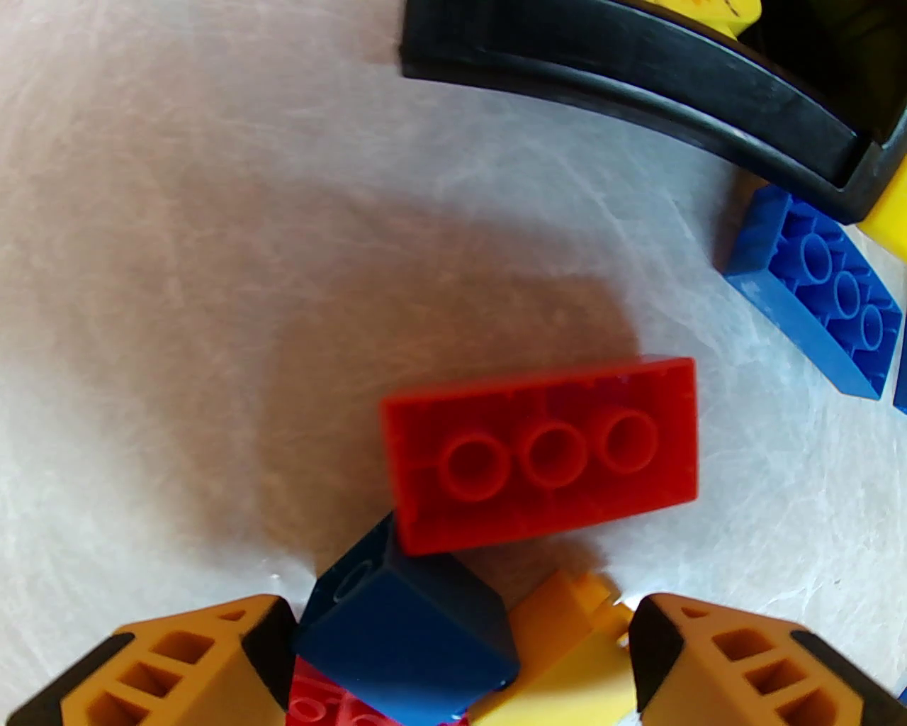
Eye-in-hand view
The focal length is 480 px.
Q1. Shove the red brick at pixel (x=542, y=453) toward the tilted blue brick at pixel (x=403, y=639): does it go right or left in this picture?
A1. Left

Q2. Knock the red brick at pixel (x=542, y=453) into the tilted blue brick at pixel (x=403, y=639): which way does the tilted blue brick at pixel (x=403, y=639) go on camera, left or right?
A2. Left

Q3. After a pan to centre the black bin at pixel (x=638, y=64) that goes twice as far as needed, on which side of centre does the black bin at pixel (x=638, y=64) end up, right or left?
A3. Left

